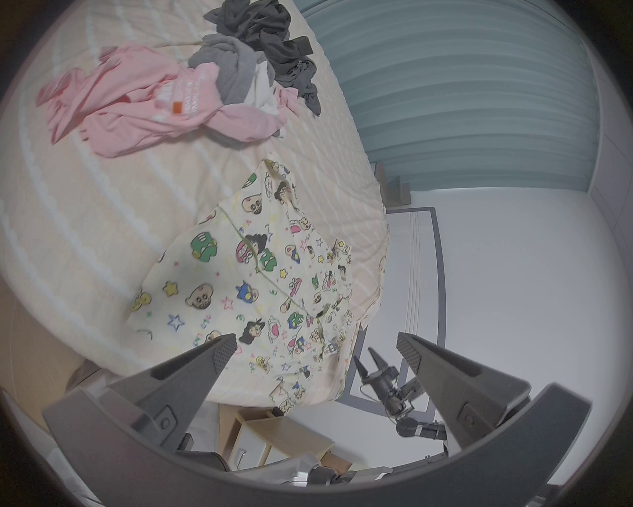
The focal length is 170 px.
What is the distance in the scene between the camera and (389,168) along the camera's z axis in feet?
4.849

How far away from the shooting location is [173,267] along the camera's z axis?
201mm

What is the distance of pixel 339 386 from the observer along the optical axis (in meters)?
0.662

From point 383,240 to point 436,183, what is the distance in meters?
1.063

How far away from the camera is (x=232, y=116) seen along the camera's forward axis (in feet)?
0.696

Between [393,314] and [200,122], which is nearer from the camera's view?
[200,122]

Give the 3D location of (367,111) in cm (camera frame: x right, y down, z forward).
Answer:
(40.5, -110.1, 104.8)

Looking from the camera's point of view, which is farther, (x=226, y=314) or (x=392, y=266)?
(x=392, y=266)

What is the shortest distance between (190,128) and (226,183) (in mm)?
112

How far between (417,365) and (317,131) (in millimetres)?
698

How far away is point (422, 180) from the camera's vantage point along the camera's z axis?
4.626 ft

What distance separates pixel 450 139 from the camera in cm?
97.1

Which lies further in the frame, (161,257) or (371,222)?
(371,222)

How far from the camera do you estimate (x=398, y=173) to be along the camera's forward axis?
58.05 inches

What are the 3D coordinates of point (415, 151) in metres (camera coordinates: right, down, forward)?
(0.873, -0.885, 1.213)

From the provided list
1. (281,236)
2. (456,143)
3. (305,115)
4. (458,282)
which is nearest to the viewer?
(281,236)

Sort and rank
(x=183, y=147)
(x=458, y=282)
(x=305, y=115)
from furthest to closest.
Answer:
(x=458, y=282) > (x=305, y=115) > (x=183, y=147)

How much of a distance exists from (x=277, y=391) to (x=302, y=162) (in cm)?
61.5

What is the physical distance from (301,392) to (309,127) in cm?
84.8

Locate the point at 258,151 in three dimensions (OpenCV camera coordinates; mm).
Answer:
(-125, -224, 329)

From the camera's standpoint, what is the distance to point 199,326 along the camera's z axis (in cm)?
22.9

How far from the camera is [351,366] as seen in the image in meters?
0.776

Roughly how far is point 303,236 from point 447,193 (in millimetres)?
1590
